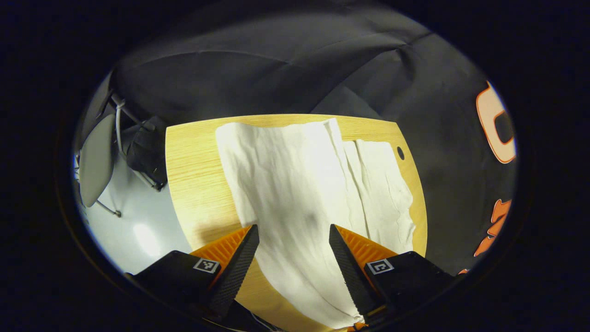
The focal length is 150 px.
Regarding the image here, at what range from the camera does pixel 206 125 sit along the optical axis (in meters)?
0.189

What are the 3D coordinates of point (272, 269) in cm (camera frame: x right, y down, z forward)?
(-3.2, 16.3, 16.2)

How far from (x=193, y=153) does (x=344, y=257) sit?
22.3 cm

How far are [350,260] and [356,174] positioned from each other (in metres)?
0.232

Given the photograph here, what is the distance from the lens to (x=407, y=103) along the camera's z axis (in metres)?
0.382

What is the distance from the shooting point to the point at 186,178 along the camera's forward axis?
15.8 centimetres

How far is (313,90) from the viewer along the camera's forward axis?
0.521 meters

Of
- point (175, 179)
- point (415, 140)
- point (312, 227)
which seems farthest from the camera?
point (415, 140)

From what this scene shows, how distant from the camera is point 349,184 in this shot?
269 millimetres

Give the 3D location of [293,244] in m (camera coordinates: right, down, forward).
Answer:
(-0.001, 0.124, 0.188)

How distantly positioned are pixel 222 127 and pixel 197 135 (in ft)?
0.133

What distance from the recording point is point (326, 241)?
0.682 feet

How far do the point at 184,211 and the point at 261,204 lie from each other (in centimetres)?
10.9

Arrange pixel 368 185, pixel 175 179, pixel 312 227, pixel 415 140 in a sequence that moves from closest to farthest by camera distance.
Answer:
pixel 175 179 < pixel 312 227 < pixel 368 185 < pixel 415 140

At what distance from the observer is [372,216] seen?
27.1cm

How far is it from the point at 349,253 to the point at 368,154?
11.95 inches

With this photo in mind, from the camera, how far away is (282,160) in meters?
0.226

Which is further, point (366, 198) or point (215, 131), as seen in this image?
point (366, 198)

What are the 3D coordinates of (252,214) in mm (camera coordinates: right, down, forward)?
(-55, 67, 178)

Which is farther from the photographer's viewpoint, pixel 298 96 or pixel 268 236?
pixel 298 96

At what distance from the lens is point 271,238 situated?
180 millimetres

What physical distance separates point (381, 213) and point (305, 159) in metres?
0.236

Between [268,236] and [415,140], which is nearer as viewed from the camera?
[268,236]
